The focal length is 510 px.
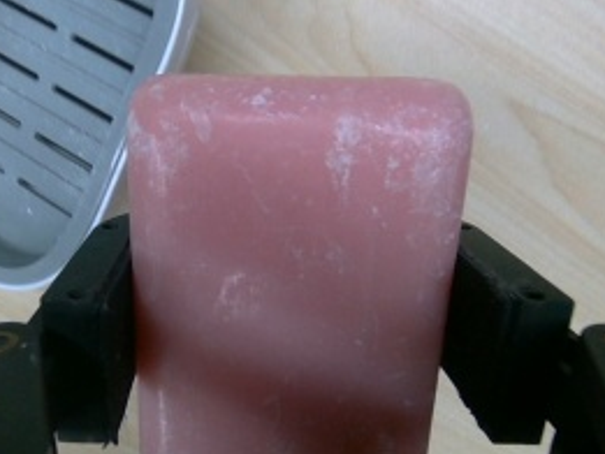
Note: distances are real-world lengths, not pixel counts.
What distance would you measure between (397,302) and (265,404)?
0.088ft

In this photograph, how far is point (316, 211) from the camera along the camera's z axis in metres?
0.074

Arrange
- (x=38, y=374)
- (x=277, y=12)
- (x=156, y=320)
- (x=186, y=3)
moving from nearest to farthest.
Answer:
(x=38, y=374)
(x=156, y=320)
(x=186, y=3)
(x=277, y=12)

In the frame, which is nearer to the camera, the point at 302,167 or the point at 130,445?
the point at 302,167

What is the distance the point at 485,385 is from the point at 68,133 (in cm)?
13.3

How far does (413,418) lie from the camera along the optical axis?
85 millimetres

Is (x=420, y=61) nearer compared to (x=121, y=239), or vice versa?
(x=121, y=239)

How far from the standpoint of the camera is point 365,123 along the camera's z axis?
0.233ft

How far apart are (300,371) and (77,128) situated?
4.34 inches

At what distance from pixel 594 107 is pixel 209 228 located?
177 mm

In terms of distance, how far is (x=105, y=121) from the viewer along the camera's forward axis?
146 mm

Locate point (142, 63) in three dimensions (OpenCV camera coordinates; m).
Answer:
(-0.042, -0.043, 0.128)

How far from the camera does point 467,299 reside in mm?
84

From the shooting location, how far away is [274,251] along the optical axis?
75 millimetres

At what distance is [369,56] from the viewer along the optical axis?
186 mm

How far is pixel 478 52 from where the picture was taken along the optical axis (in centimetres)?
18.9

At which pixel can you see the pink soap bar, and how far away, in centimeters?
(293, 276), 7.7 centimeters

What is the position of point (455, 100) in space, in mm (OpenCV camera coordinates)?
(21, -18, 74)
